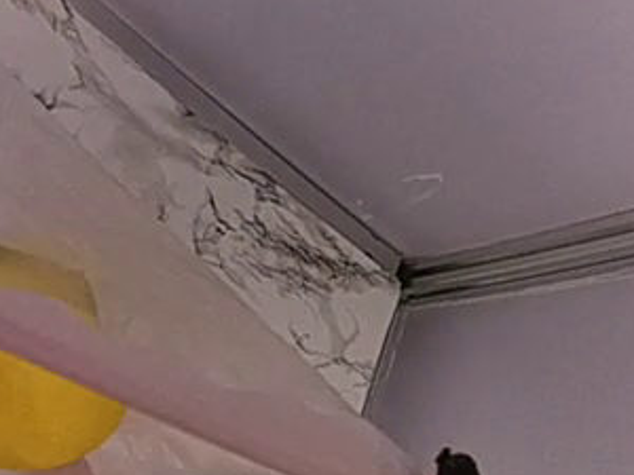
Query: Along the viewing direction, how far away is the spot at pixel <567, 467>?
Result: 45.2 cm
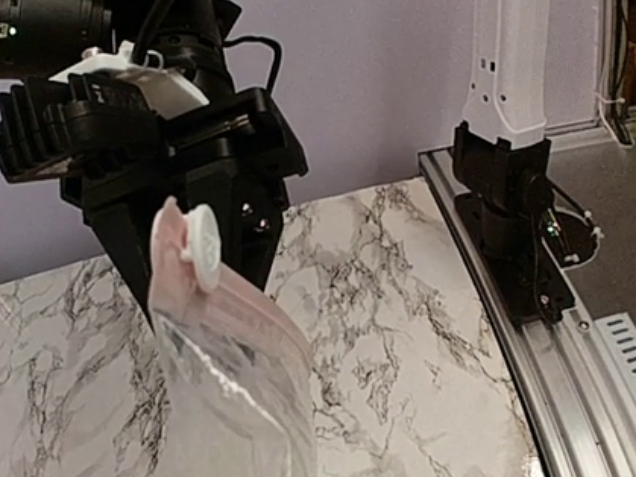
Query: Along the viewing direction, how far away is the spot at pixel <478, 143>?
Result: 43.2 cm
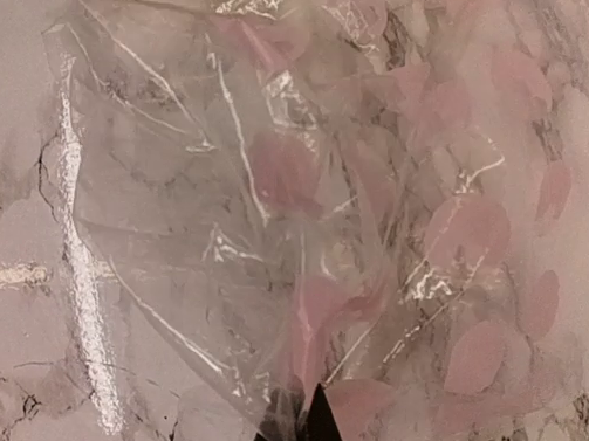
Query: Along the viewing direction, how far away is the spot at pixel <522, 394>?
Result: 15.8 cm
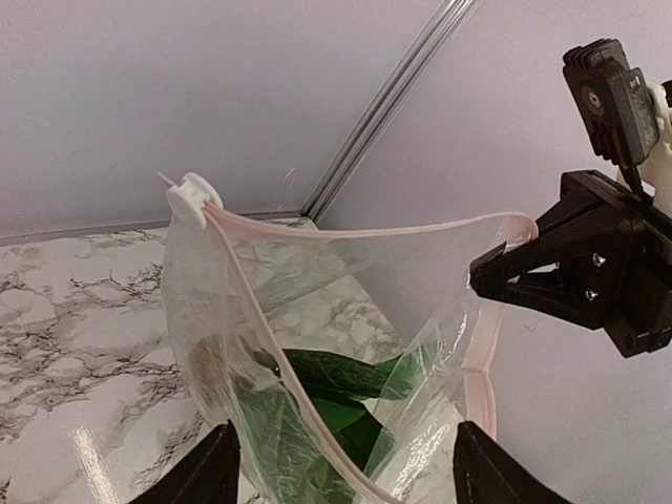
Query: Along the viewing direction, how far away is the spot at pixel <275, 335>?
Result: 46.8 cm
